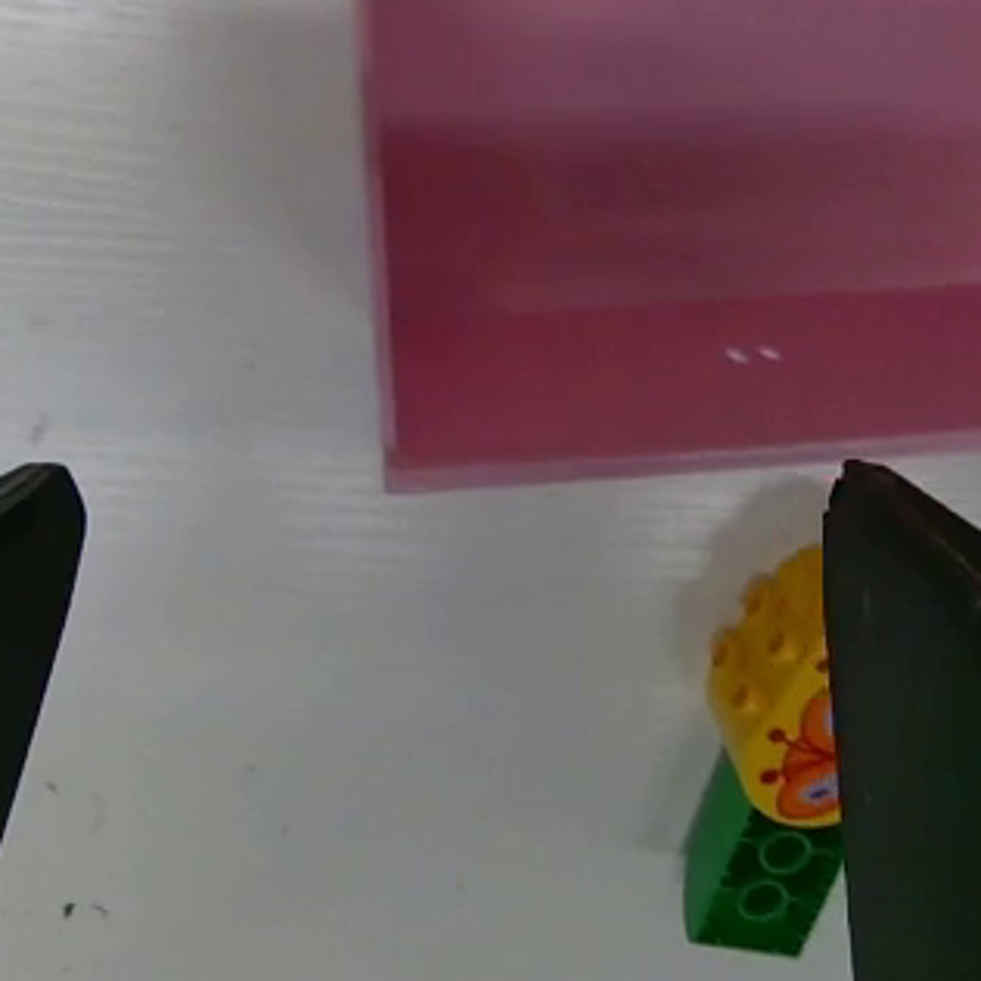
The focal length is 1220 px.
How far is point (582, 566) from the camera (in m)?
0.30
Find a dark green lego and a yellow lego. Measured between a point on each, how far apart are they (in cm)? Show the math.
Dark green lego: pixel (755, 877), depth ≈ 30.7 cm
Yellow lego: pixel (771, 659), depth ≈ 28.1 cm
Difference across the image ≈ 6.2 cm
Depth difference = 30.7 - 28.1 = 2.6 cm
Straight-line distance = sqrt(difference across the image^2 + depth difference^2) = sqrt(6.2^2 + 2.6^2) = 6.7 cm
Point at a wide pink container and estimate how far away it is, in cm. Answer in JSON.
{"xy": [895, 32], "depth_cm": 25.4}
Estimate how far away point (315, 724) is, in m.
0.31
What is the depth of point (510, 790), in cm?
31.8
